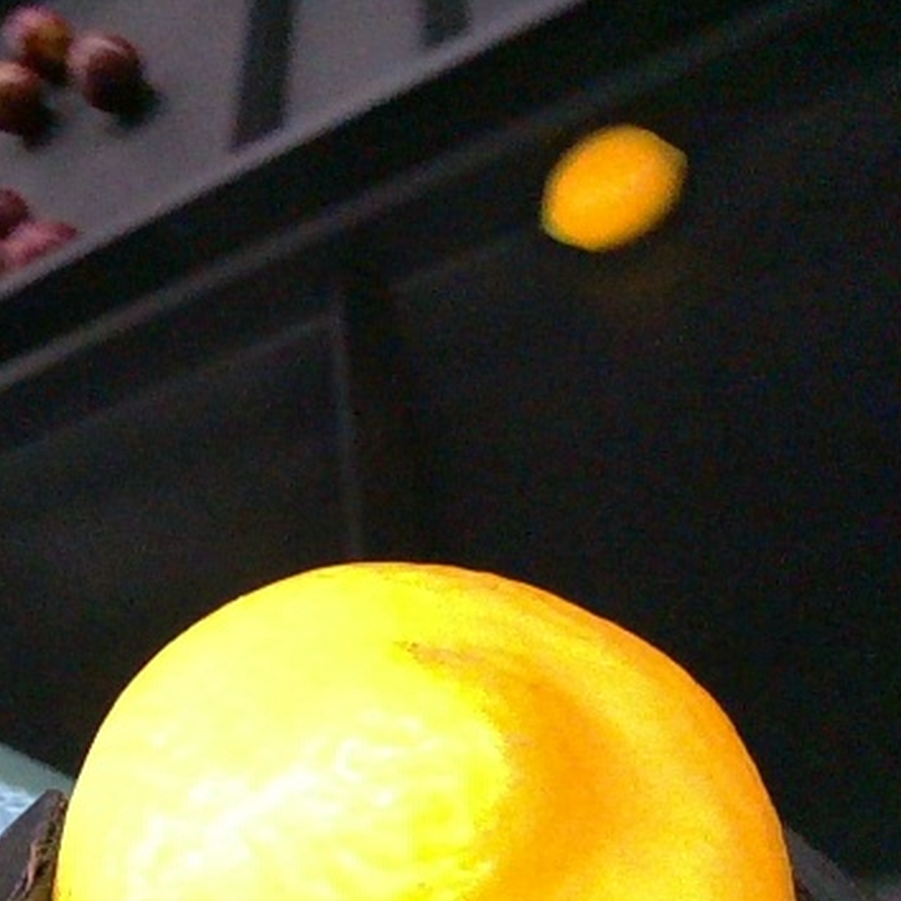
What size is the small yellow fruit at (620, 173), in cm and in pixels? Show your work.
Real span ≈ 8.5 cm
Opposite edges: (583, 247), (643, 129)
Span in the image = √((643 − 583)² + (247 − 129)²) = 132 px
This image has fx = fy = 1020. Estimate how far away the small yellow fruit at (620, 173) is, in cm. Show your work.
Distance = focal length × real span / span in the image = 1020 × 8.5 / 132 = 65.7 cm
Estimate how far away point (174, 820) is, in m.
0.071
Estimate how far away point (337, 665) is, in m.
0.072
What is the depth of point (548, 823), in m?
0.064
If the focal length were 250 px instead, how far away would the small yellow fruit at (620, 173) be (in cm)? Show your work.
Distance = focal length × real span / span in the image = 250 × 8.5 / 132 = 16.1 cm
